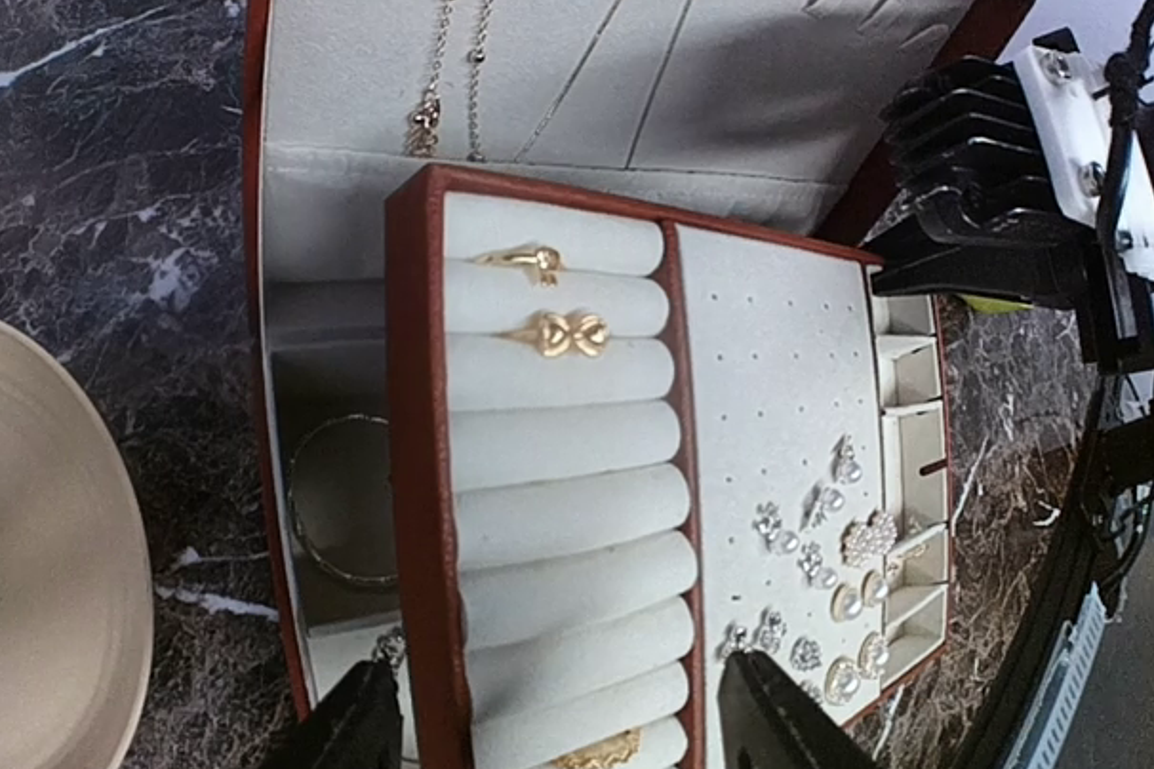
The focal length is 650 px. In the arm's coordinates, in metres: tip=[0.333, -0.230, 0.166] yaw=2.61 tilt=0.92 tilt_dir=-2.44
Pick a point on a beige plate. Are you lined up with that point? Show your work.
Beige plate: pixel (54, 640)
Going straight down, the gripper lands at: (517, 680)
Gap right in the image ≈ -0.129 m
Gap up in the image ≈ -0.011 m (measured parallel to the ground, though from here the point appears above the landing spot)
Image right, in the arm's axes = (cos(yaw), sin(yaw)) = (cos(2.61), sin(2.61)) = (-0.862, 0.507)
Image up, in the arm's axes = (-sin(yaw), cos(yaw)) = (-0.507, -0.862)
Move = gap right × image right + gap up × image up = -0.129 × (-0.862, 0.507) + (-0.011) × (-0.507, -0.862) = (0.117, -0.056) m
New position = tip + move = (0.333, -0.230) + (0.117, -0.056) = (0.450, -0.286) m
Distance to move = √(0.117² + (-0.056)²) = 0.130 m
Lined up (within 0.02 m)? 0.130 ≥ 0.02, so no
